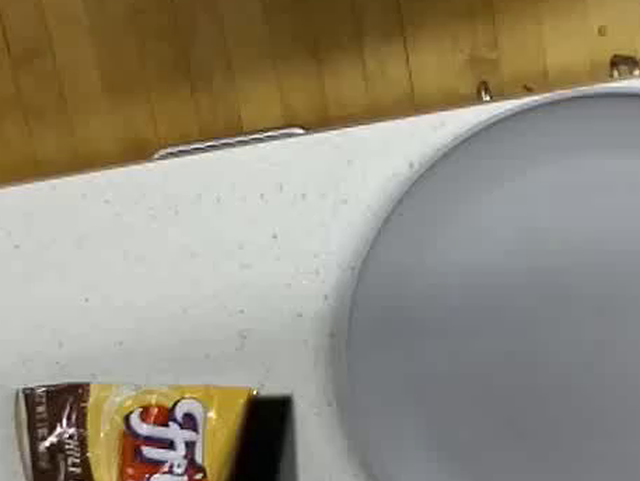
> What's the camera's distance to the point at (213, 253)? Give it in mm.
534mm or so.
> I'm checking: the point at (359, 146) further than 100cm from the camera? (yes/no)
No
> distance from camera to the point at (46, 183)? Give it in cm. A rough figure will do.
It's roughly 54cm from the lens.
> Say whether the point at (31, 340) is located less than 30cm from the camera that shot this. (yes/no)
No
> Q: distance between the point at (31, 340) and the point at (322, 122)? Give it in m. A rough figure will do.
The distance is about 0.89m.
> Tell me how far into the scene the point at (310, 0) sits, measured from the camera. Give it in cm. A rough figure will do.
137cm.
